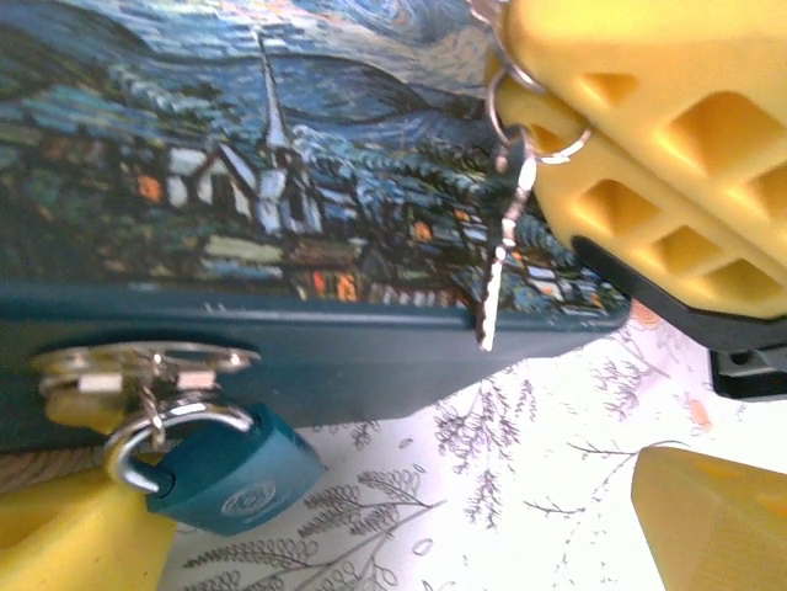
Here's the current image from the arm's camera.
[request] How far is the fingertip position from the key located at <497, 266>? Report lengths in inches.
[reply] 1.9
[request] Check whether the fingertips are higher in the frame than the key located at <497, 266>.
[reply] no
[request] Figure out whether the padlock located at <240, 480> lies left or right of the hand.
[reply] left
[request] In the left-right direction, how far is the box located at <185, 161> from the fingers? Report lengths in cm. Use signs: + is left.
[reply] 2.6
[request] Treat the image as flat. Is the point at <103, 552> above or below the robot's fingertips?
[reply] below
